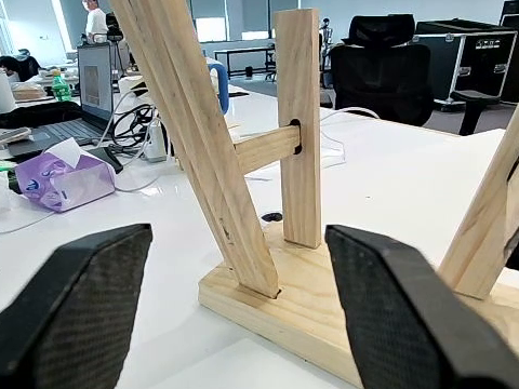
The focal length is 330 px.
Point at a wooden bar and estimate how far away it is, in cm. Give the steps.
Pixel: (295, 25)
Endpoints: (296, 10), (299, 243)
Apparent size = √((299 − 296)² + (243 − 10)²) = 233 px
True size ≈ 20.7 cm
Depth = focal length × true size ÷ apparent size = 330 × 20.7 ÷ 233 = 29.3 cm
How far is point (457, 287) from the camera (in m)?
0.255
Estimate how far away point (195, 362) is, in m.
0.244
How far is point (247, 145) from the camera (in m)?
0.245
